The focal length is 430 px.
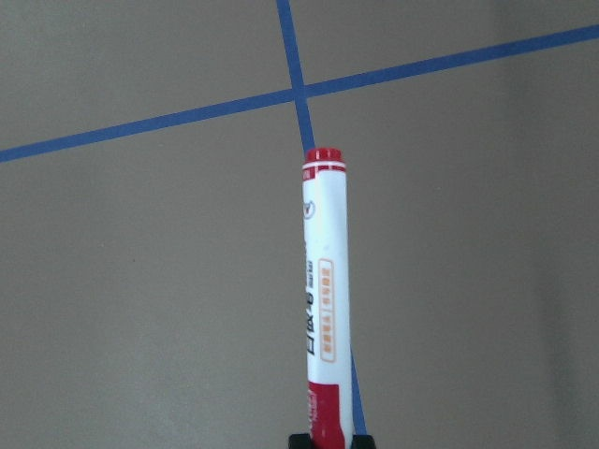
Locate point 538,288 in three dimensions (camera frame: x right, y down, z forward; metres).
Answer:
(0.198, 0.051, 0.359)

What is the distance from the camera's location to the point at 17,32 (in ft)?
1.211

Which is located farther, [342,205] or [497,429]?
[497,429]

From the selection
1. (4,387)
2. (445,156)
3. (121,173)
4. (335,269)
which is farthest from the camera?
(4,387)

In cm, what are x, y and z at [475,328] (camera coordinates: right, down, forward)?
(15.0, 8.7, 36.9)

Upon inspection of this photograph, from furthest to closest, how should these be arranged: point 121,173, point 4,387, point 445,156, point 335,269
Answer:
point 4,387
point 121,173
point 445,156
point 335,269

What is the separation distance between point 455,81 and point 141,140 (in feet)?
0.863

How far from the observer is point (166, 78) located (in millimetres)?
363

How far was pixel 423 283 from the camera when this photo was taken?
14.48 inches

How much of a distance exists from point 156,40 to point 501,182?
0.999 feet

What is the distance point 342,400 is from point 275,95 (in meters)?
0.275

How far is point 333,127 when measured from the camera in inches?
14.01

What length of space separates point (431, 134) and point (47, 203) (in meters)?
0.340

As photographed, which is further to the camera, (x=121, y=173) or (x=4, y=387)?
(x=4, y=387)

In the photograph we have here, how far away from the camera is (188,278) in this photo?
0.387 m

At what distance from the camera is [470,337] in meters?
0.370

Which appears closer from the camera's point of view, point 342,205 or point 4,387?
point 342,205

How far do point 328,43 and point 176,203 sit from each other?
0.184 meters

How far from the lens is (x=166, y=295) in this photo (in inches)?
15.42

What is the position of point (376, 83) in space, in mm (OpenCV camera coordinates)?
(62, -114, 347)

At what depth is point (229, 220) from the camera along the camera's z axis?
37.6 cm

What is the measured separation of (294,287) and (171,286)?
0.363ft

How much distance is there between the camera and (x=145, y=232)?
1.263 feet
